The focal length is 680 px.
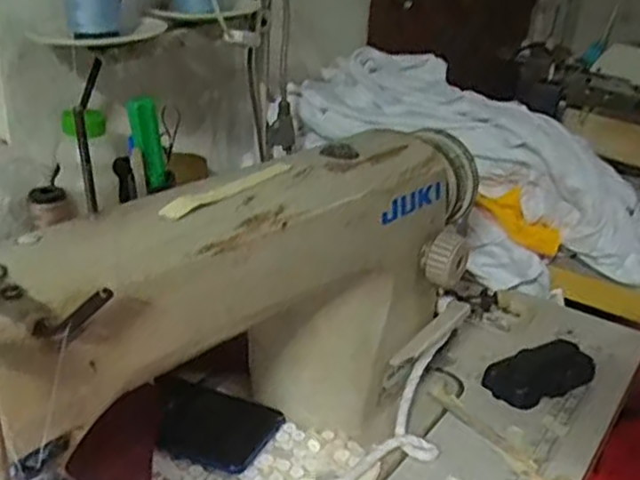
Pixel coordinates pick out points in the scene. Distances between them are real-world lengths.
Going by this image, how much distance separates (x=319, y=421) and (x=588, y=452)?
0.707ft

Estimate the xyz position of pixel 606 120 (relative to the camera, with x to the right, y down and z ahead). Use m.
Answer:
(0.551, -0.230, 1.302)

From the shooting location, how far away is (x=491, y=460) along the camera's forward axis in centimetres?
51.8

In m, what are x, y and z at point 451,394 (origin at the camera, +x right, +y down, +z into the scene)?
(0.113, 0.133, 0.582)

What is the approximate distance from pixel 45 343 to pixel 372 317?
0.271 metres

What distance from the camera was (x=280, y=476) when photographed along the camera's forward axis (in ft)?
1.570

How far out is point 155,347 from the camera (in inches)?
12.69

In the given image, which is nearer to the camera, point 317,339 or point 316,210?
point 316,210

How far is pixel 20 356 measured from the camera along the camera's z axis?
263 millimetres

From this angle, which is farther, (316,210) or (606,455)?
(606,455)

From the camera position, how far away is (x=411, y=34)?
3.845ft

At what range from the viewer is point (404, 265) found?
513mm

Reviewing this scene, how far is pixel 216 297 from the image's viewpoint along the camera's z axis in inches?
13.60

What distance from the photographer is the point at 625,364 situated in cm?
65.4

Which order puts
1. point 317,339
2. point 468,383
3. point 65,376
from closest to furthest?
point 65,376, point 317,339, point 468,383

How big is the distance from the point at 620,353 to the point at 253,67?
50.3 cm

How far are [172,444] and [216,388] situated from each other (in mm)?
92

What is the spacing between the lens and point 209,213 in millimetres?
359

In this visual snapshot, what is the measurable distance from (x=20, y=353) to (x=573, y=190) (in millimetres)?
651

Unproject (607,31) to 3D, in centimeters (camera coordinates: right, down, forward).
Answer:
(57.5, -41.7, 135.4)

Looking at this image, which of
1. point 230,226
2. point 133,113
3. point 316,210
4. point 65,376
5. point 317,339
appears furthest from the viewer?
point 133,113

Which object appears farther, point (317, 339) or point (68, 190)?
point (68, 190)

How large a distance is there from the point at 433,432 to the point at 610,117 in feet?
3.219
